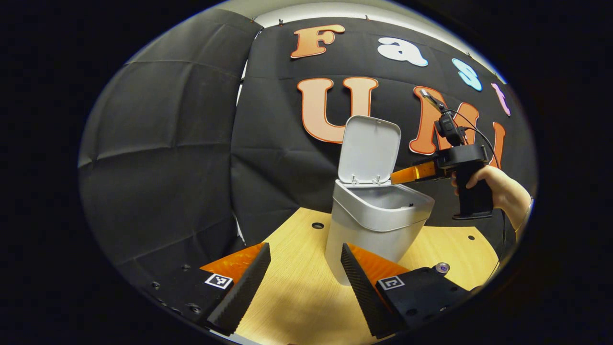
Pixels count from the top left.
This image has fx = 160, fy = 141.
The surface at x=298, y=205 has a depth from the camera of 808mm.
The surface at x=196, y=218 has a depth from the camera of 472mm.
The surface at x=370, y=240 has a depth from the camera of 263mm.
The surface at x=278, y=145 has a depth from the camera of 669mm.
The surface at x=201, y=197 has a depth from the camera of 506mm.
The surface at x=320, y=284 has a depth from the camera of 338mm.
